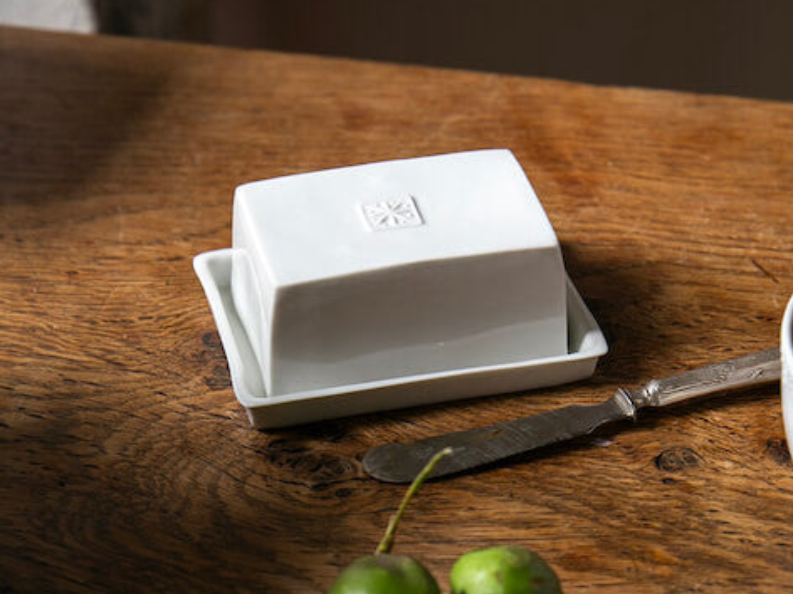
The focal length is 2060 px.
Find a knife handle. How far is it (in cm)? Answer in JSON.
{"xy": [709, 380], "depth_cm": 90.2}
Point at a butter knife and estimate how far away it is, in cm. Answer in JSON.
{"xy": [567, 422], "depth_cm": 87.7}
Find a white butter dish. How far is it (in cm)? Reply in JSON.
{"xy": [393, 287], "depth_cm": 87.8}
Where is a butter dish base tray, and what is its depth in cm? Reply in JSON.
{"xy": [383, 390], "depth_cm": 88.7}
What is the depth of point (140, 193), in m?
1.045
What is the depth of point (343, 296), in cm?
87.2
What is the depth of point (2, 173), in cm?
105.7
